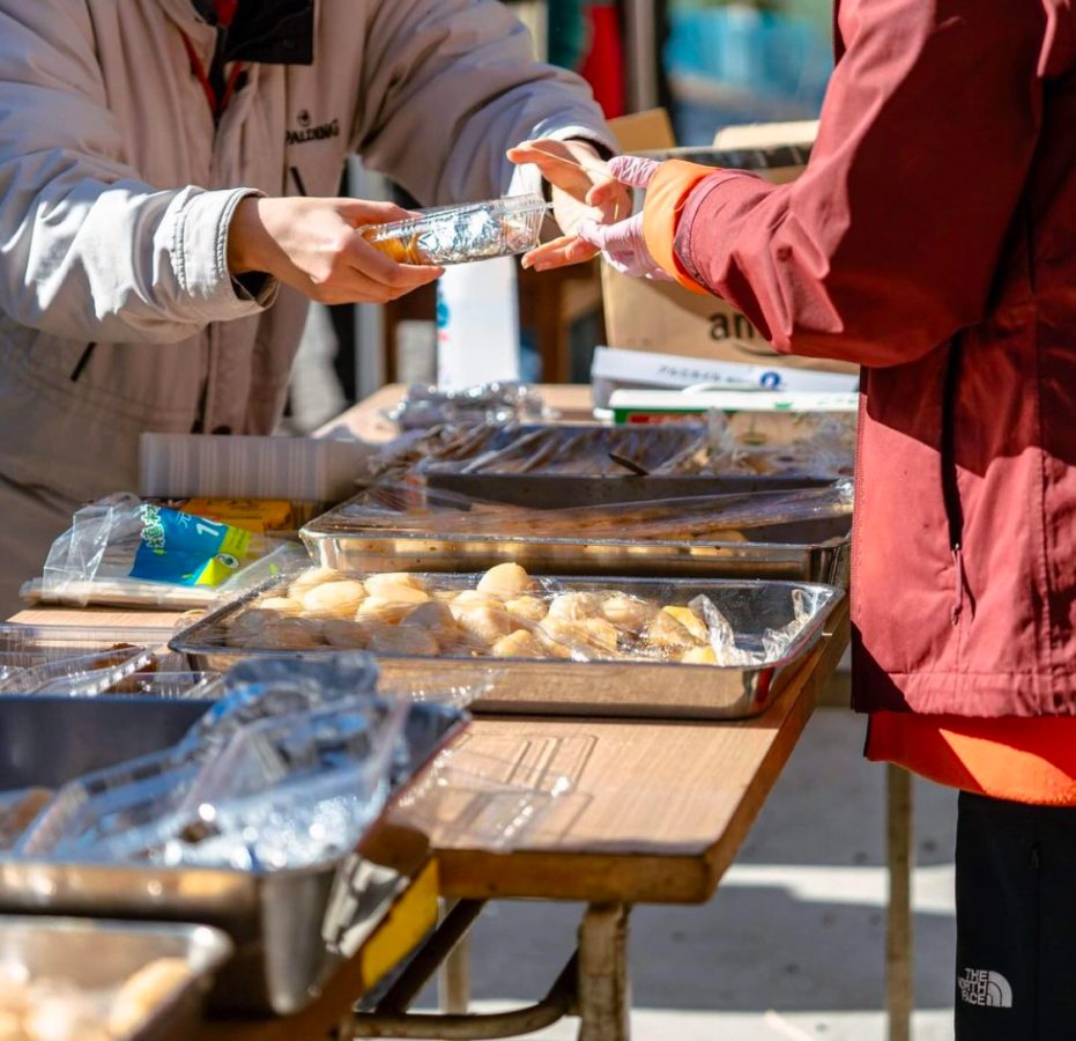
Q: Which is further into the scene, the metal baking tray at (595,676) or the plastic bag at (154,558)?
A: Farther: the plastic bag
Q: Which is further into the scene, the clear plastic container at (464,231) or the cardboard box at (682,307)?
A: Farther: the cardboard box
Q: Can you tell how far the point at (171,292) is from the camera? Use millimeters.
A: Approximately 1969 millimeters.
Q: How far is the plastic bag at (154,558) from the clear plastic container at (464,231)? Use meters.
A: approx 0.355 meters
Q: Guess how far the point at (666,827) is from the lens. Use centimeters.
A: The point at (666,827) sits about 154.1 centimeters away.
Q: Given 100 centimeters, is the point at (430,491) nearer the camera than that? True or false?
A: False
